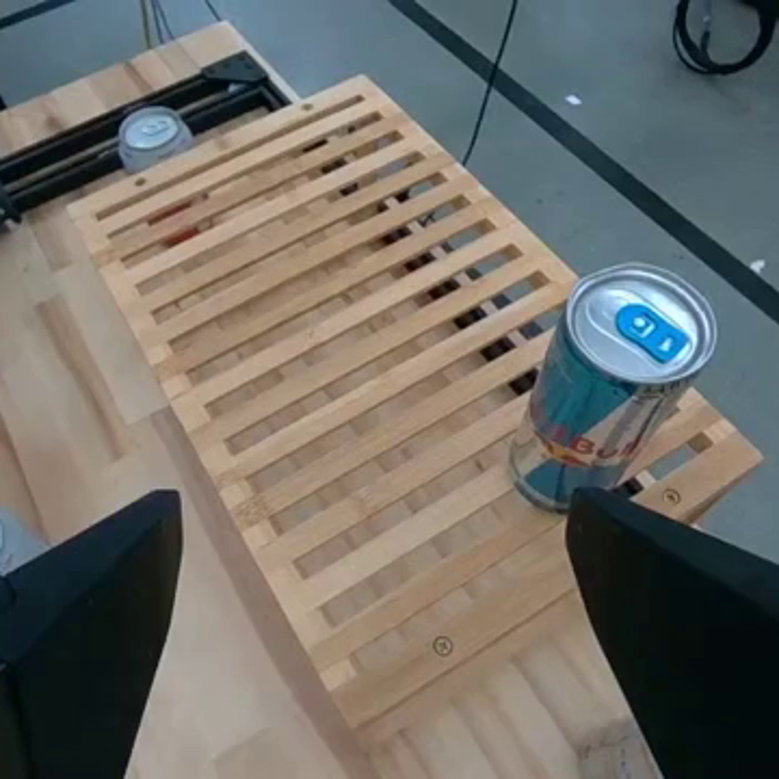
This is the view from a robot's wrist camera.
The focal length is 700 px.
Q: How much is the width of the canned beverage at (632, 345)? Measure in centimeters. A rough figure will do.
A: 5 centimeters
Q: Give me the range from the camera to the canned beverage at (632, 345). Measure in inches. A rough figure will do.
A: 10 inches
